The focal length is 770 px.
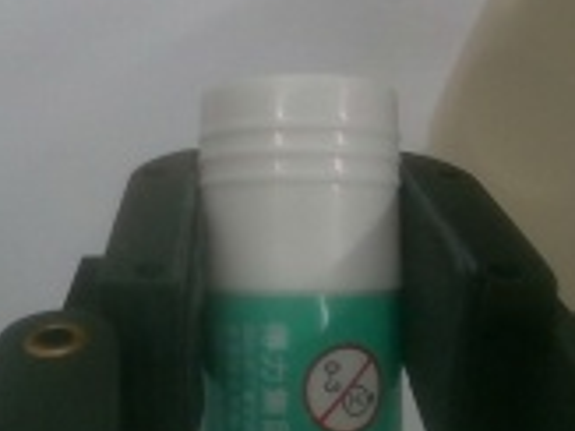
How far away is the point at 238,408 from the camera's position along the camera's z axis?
0.084 meters

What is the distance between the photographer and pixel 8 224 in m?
0.198

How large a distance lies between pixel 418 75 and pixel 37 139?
120 mm

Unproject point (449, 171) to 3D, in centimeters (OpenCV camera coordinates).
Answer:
(2.0, -0.6, 9.8)

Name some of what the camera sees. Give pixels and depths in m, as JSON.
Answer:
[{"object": "glue stick", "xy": [298, 330], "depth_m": 0.082}]

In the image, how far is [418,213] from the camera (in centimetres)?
8.9

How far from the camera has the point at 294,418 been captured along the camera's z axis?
0.267 feet

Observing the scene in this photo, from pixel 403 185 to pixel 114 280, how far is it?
3.8cm

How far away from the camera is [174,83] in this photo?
0.756 feet

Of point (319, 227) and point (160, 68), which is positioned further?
point (160, 68)

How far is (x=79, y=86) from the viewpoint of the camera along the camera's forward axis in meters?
0.224

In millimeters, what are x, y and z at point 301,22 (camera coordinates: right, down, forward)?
(4, -64, 251)

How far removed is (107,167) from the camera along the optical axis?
0.211 m

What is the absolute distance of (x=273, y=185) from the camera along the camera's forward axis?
85mm

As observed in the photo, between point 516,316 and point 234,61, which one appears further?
point 234,61

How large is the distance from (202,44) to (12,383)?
18.9cm

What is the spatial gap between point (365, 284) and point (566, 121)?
0.099 metres
